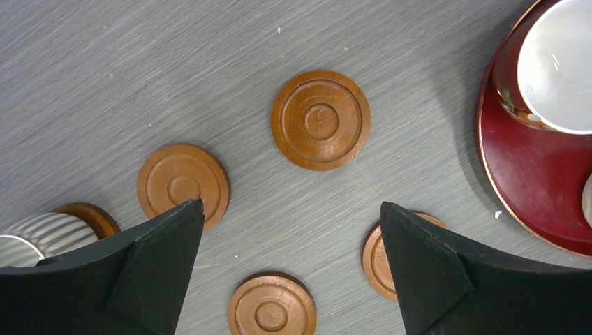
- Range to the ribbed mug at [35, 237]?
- Approximately 0.294 m.
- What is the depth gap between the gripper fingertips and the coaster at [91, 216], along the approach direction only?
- Looks like 0.106 m.
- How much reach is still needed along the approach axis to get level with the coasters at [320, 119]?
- It's 0.175 m.
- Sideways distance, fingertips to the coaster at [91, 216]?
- It comes to 0.244 m to the left.
